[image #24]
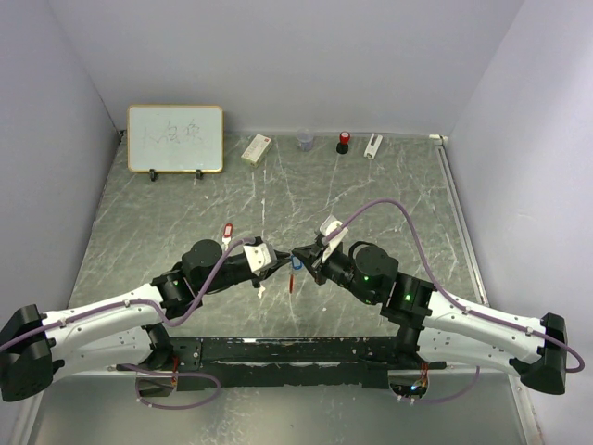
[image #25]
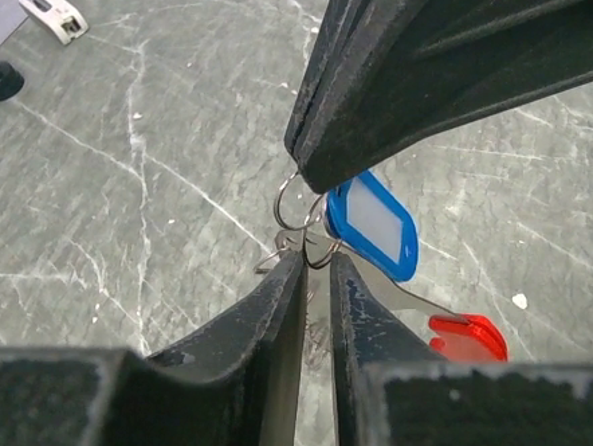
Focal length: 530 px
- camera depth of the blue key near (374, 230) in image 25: 14.3 cm
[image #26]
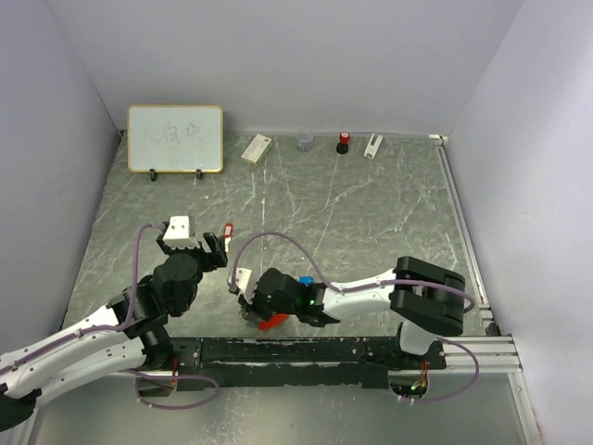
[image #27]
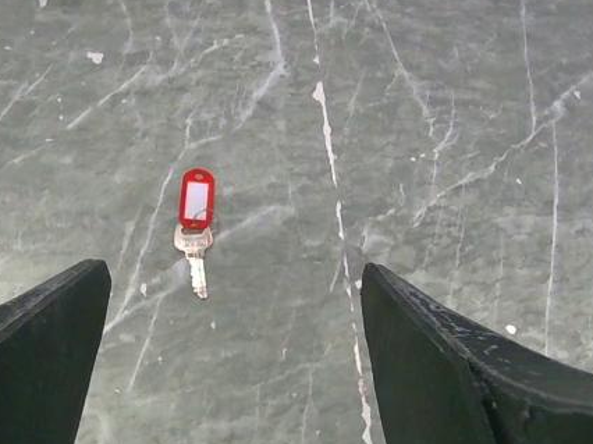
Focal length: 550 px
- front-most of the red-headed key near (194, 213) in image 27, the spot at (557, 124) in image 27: The red-headed key near (194, 213) in image 27
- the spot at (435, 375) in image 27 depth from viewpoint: 9.3 cm
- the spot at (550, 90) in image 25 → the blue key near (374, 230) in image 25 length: 5.7 cm
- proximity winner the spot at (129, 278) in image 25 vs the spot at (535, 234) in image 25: The spot at (535, 234) in image 25
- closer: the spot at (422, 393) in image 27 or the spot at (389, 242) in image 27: The spot at (422, 393) in image 27
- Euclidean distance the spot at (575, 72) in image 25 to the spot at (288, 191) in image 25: 32.4 cm
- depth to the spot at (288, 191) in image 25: 42.4 cm
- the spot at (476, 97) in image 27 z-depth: 49.3 cm
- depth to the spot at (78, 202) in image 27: 34.7 cm
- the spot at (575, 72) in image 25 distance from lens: 10.7 cm
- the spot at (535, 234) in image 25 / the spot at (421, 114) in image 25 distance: 27.8 cm
